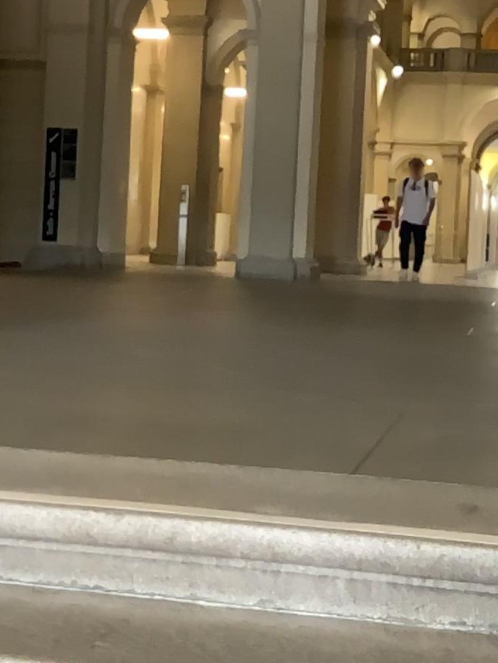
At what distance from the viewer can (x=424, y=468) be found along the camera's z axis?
2481 mm

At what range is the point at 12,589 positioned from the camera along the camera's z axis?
1992mm

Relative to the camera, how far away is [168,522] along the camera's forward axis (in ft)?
6.64

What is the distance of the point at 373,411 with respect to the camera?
3.18 m

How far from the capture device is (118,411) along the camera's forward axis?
119 inches

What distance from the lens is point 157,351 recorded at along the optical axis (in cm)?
435
